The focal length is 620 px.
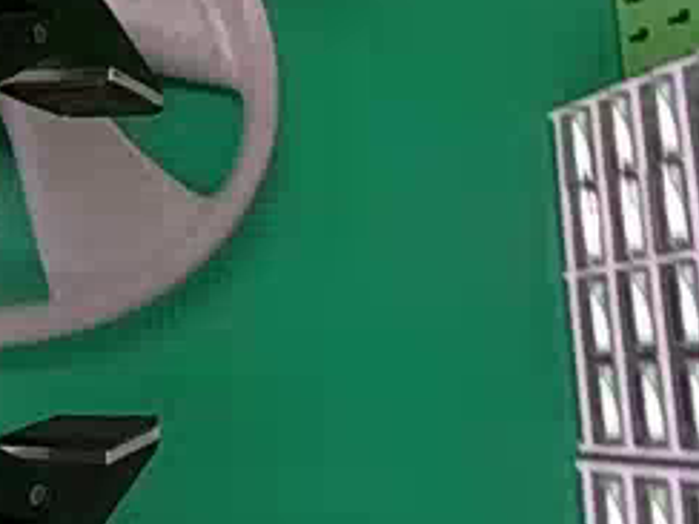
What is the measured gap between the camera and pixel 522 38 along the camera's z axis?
58.4 centimetres

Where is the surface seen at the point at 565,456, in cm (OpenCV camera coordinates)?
(19.0, 17.1, 52.2)

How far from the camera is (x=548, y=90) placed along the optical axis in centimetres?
59.2

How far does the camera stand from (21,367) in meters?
0.321

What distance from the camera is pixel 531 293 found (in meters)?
0.530

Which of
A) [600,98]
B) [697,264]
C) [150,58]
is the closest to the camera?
[150,58]

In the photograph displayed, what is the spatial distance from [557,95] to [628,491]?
37.5 centimetres

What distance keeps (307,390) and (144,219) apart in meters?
0.145

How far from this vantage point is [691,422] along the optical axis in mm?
455

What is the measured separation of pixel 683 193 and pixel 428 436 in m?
0.277

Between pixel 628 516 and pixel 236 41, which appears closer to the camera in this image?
pixel 236 41

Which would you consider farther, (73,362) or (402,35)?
(402,35)

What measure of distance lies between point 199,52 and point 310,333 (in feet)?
0.599

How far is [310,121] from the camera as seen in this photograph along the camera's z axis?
43.6 cm

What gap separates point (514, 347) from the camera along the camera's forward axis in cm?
50.9

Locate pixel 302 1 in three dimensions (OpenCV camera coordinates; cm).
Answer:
(-3.2, -18.6, 44.8)

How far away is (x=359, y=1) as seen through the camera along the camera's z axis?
477 mm

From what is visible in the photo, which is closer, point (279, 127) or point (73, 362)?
point (73, 362)

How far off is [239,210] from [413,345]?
17.4 centimetres

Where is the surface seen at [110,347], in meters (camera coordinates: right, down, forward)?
(-0.124, 0.045, 0.344)

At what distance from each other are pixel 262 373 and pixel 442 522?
0.178 m

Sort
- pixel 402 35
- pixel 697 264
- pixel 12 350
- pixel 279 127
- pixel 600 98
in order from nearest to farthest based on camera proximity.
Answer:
pixel 12 350 < pixel 279 127 < pixel 697 264 < pixel 402 35 < pixel 600 98

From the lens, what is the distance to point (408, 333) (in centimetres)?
45.3
